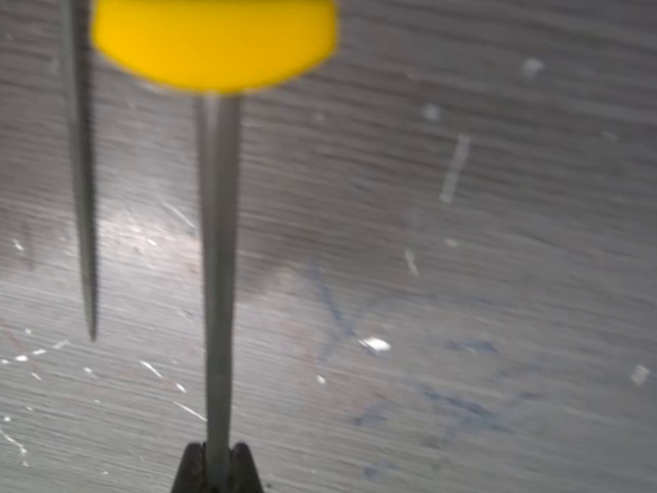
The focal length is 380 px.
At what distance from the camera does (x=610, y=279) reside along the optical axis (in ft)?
0.416

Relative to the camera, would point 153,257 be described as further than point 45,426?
No

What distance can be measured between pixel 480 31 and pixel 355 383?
0.330ft

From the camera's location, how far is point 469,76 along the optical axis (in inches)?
3.81

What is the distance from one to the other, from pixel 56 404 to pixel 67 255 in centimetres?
7.0

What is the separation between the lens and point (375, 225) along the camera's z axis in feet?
0.364

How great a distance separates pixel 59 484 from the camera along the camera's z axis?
0.153 meters

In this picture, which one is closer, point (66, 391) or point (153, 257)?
point (153, 257)

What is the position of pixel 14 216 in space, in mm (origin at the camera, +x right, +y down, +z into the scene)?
(-94, -9, 94)

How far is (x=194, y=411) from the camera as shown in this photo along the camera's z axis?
0.453 feet

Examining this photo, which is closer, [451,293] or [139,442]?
[451,293]

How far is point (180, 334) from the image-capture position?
12.1 cm

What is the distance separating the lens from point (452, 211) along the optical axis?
0.367ft

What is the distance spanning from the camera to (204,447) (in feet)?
0.274

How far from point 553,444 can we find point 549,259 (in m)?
0.073

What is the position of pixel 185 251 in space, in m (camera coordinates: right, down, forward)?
(-0.043, 0.002, 0.107)

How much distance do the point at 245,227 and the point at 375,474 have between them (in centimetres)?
11.3
